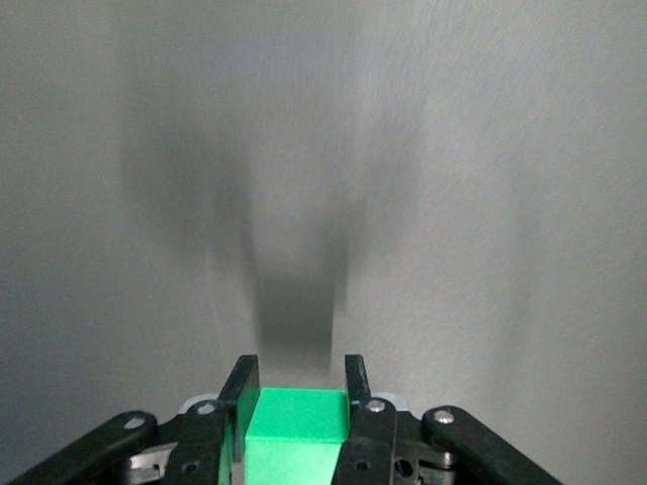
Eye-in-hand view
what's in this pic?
A black robot gripper with a bright green block between its fingers, over a plain grey surface with soft shadows.
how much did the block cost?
Can't tell from a photo.
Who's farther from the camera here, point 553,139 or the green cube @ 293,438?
Point 553,139
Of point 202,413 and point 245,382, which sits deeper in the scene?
Point 245,382
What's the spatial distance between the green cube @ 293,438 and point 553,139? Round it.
7 inches
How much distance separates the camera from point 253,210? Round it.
8 inches
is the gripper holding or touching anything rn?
Yes, it has a green block between its fingers.
